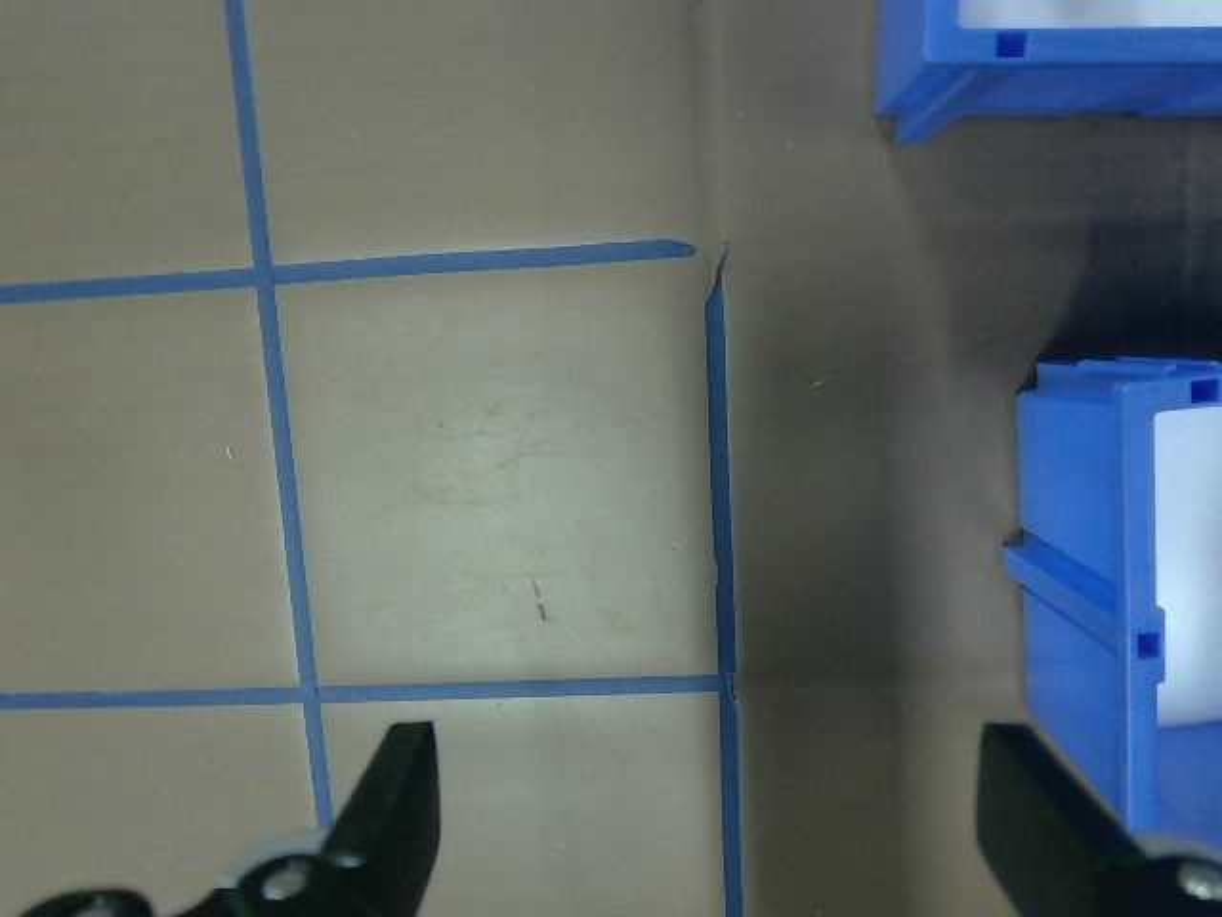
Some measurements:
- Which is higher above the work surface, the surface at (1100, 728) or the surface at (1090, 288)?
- It's the surface at (1100, 728).
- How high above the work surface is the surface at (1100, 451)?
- It's 9.4 cm up.
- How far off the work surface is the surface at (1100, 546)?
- Its height is 9.0 cm.
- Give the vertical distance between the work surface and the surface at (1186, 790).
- It's 4.4 cm up.
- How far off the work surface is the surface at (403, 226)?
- Its height is 0.0 cm.
